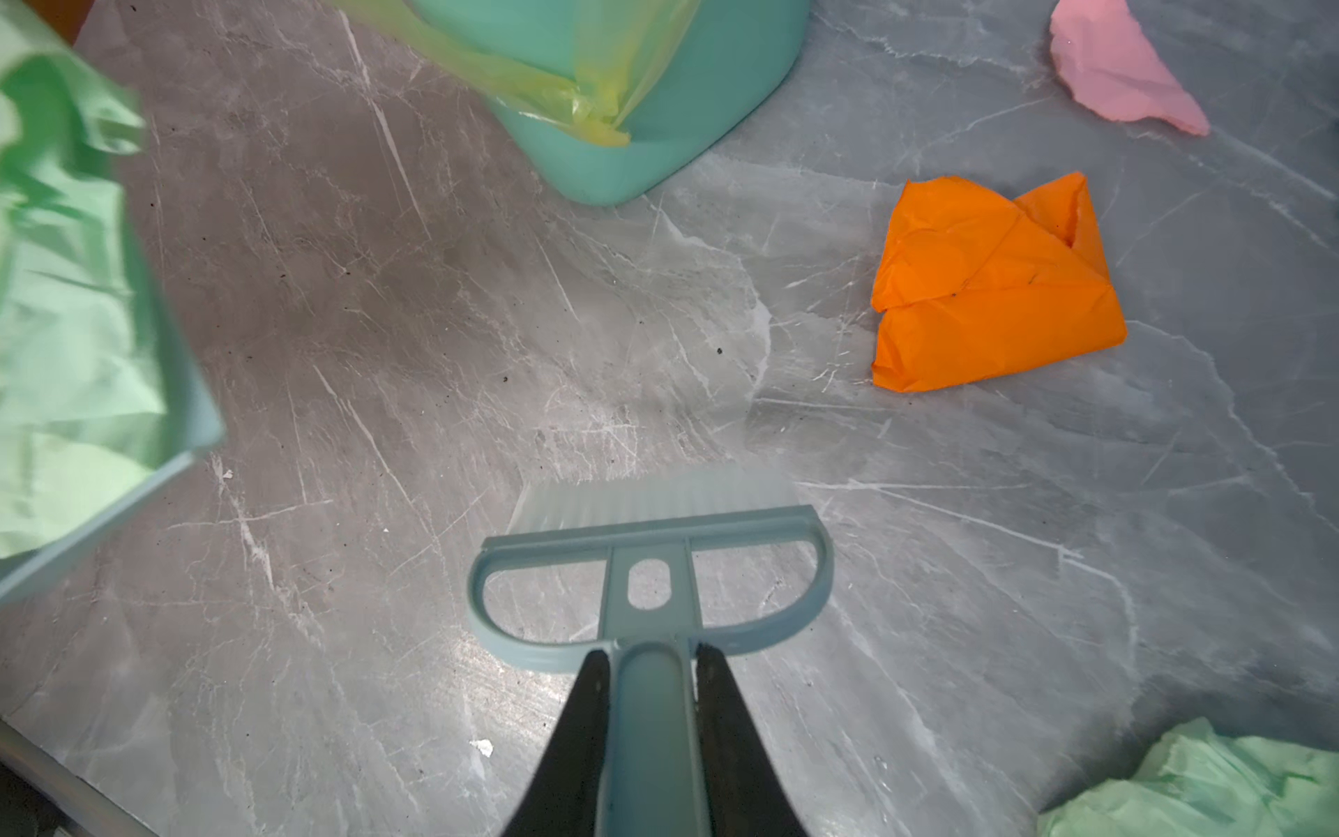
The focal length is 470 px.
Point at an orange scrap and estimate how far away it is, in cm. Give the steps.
Pixel: (993, 291)
Opposite edges: (966, 179), (1003, 375)
Apparent size = √((1003 - 966)² + (375 - 179)²) = 199 px
True size ≈ 8.9 cm
Distance from the camera = focal length × true size / apparent size = 470 × 8.9 / 199 = 21.0 cm
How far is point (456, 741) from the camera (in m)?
0.254
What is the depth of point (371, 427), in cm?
30.5
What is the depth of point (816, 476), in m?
0.239
